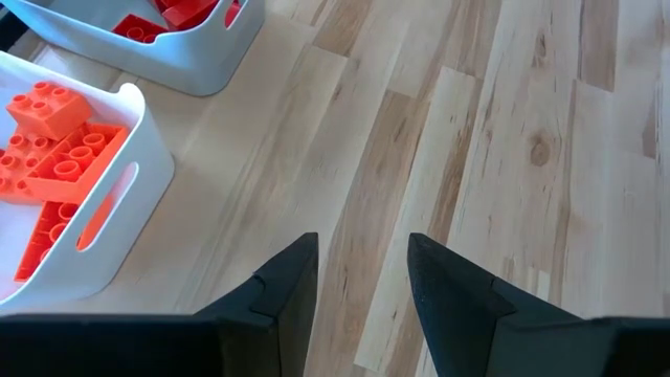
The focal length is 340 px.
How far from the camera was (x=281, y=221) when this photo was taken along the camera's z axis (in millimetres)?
262

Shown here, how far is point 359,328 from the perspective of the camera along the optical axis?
0.24 meters

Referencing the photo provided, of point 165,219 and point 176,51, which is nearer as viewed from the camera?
point 176,51

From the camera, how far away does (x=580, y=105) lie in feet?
1.08

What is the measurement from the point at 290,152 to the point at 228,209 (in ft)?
0.22

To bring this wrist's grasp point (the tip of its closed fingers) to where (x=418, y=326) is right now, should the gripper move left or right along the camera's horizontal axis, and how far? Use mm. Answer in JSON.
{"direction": "right", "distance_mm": 49}

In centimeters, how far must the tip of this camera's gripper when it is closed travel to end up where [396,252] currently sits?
16.0

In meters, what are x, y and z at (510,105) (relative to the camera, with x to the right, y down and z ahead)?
(0.165, -0.082, 0.321)

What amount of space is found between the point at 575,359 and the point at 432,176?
9.91 inches

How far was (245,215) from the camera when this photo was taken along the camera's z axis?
0.857 ft

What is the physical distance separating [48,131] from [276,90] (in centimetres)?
16.7

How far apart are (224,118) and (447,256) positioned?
24.6 cm

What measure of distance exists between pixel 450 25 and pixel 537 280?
0.845 feet

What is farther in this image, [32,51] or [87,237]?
[32,51]

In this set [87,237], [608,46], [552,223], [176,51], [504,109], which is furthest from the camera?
[608,46]

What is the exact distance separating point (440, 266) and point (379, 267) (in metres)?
0.18

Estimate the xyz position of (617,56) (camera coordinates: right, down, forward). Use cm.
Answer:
(29.7, -14.4, 35.6)

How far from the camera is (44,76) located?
0.744ft

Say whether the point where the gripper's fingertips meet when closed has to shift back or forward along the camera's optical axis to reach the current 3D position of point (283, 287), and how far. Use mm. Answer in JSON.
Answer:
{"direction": "back", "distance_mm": 40}

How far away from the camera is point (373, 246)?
0.26 metres

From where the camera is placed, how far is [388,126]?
0.30 m

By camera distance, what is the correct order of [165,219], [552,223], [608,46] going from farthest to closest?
[608,46]
[552,223]
[165,219]

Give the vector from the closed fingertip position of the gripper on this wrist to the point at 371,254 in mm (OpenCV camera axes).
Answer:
(16, 30, 151)

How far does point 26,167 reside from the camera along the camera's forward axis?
0.741 feet

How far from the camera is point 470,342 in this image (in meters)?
0.07

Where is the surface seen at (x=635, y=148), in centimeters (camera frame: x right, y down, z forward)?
(28.4, -4.1, 31.9)

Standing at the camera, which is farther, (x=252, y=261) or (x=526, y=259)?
(x=526, y=259)
